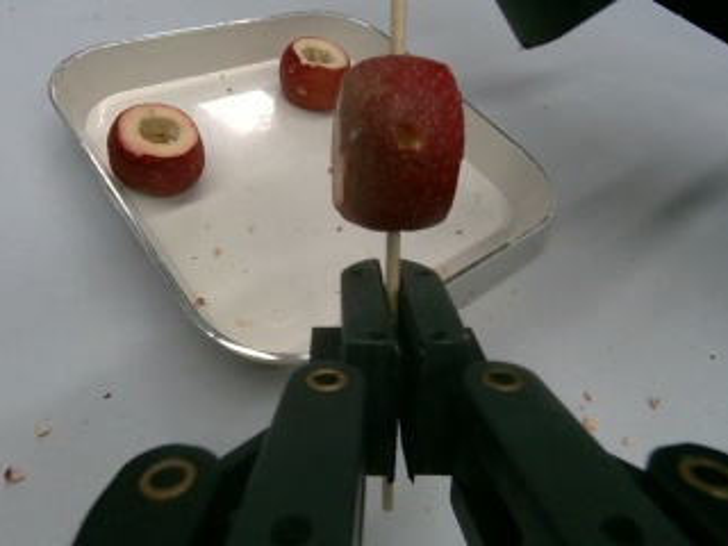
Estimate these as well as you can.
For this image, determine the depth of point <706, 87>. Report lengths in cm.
34.2 centimetres.
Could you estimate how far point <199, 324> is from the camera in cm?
12.3 centimetres.
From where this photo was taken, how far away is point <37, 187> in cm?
15.7 centimetres.
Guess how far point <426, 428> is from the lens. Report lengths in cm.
7.3 centimetres.
